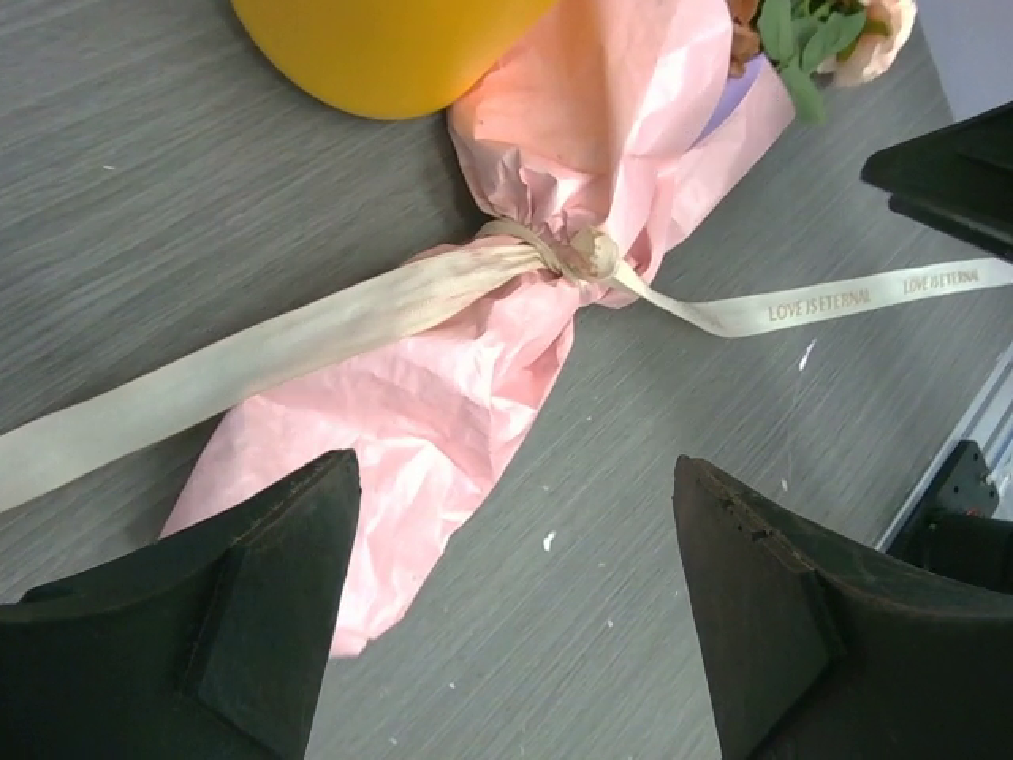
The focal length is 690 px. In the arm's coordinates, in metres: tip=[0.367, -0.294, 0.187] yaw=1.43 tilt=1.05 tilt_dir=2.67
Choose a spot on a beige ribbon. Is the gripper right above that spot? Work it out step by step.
Beige ribbon: pixel (38, 458)
Going straight down, the gripper lands at: (320, 455)
Offset right in the picture ≈ -0.100 m
Offset up in the picture ≈ 0.000 m
Picture right, in the arm's axes = (cos(yaw), sin(yaw)) = (cos(1.43), sin(1.43)) = (0.140, 0.990)
Picture up, in the arm's axes = (-sin(yaw), cos(yaw)) = (-0.990, 0.140)
Move = offset right × picture right + offset up × picture up = -0.100 × (0.140, 0.990) + 0.000 × (-0.990, 0.140) = (-0.014, -0.099) m
Goal = tip + move = (0.367, -0.294) + (-0.014, -0.099) = (0.353, -0.393) m
Length of the move = √((-0.014)² + (-0.099)²) = 0.100 m
Lined up (within 0.02 m)? 0.100 ≥ 0.02, so no
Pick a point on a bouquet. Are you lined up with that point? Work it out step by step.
Bouquet: pixel (630, 110)
Going straight down, the gripper lands at: (320, 455)
Offset right in the picture ≈ 0.102 m
Offset up in the picture ≈ 0.144 m
Picture right, in the arm's axes = (cos(yaw), sin(yaw)) = (cos(1.43), sin(1.43)) = (0.140, 0.990)
Picture up, in the arm's axes = (-sin(yaw), cos(yaw)) = (-0.990, 0.140)
Move = offset right × picture right + offset up × picture up = 0.102 × (0.140, 0.990) + 0.144 × (-0.990, 0.140) = (-0.128, 0.121) m
Goal = tip + move = (0.367, -0.294) + (-0.128, 0.121) = (0.239, -0.173) m
Length of the move = √((-0.128)² + 0.121²) = 0.176 m
Lined up (within 0.02 m)? 0.176 ≥ 0.02, so no
